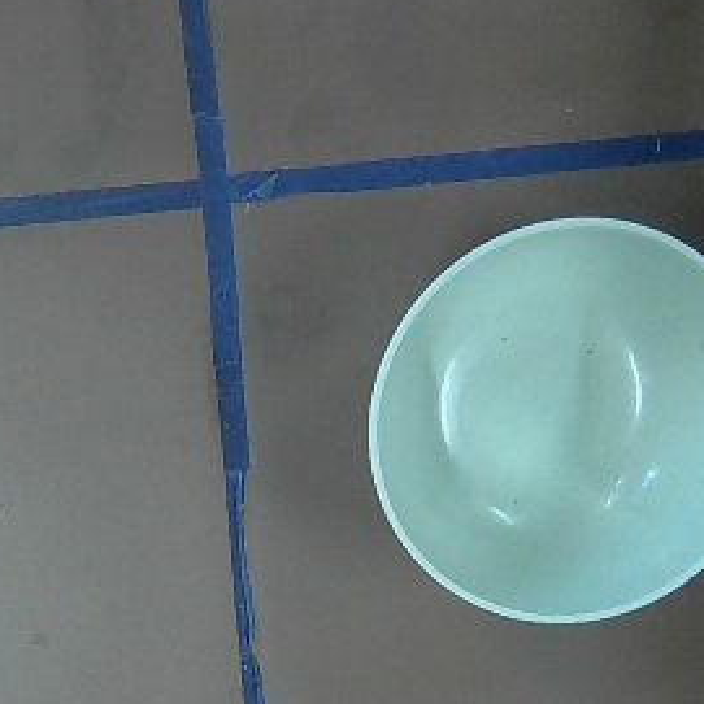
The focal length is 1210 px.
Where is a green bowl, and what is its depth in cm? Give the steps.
Location: (575, 393)
Edge pixels: (572, 219), (572, 622)
Size in pixels = 622 - 219 = 403 px
Real size ≈ 13.6 cm
Depth = focal length · real size / size in pixels = 1210 · 13.6 / 403 = 40.8 cm
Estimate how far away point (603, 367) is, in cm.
44.7
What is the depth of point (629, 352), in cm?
44.2
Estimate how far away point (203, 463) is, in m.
0.46
